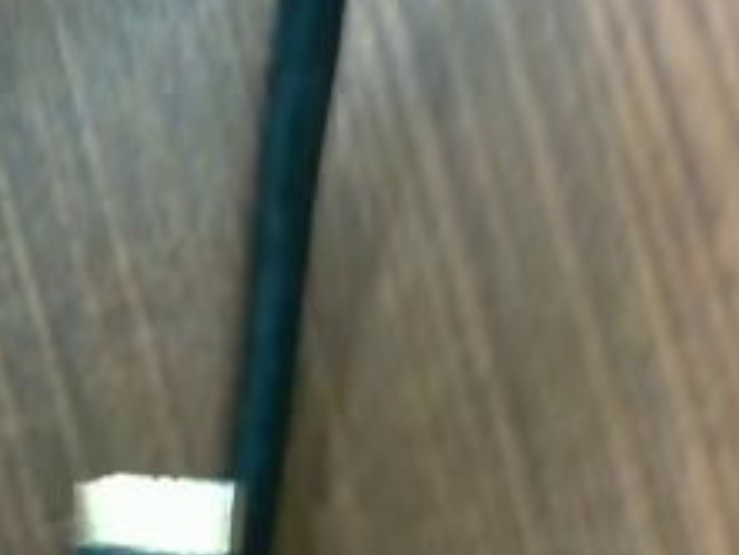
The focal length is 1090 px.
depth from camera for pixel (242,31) It's about 0.103 m away.
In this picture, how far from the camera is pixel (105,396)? It's roughly 0.096 m from the lens.
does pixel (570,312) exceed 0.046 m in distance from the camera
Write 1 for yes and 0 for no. 1
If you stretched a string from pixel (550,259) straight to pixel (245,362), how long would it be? It's about 0.031 m.
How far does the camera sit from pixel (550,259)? 0.108 m.
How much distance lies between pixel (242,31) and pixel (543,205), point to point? Best guess: 0.033 m.
